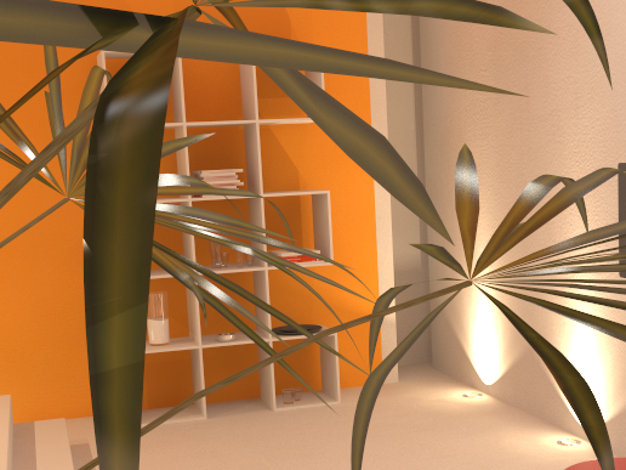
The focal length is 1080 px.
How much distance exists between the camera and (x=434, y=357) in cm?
694

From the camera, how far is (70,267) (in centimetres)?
608

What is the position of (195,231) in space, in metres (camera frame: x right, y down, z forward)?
(-0.19, 0.00, 1.73)

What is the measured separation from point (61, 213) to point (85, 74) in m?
0.77

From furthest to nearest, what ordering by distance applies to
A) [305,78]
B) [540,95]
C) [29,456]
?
1. [540,95]
2. [29,456]
3. [305,78]

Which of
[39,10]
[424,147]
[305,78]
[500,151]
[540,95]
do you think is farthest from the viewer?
[424,147]

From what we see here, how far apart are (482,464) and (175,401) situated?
86.2 inches

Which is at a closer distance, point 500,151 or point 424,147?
point 500,151

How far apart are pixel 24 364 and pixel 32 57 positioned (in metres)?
1.68

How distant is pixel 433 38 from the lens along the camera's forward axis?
6.63 meters

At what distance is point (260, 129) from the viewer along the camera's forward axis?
632 centimetres

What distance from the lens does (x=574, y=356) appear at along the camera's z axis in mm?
5104

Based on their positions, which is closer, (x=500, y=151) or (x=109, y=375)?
(x=109, y=375)

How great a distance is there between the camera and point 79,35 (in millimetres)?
418

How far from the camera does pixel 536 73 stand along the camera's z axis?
5334 millimetres

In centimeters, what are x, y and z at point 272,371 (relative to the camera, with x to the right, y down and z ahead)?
(-23, 76, 599)

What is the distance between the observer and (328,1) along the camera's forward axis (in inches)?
25.4

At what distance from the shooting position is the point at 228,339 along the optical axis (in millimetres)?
5962

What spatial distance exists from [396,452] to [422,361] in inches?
86.7

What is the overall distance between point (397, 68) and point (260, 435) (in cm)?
511

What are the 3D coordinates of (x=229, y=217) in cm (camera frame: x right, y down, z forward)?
(-15, -3, 198)

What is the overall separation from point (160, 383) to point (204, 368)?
0.27 m

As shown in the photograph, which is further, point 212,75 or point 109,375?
point 212,75
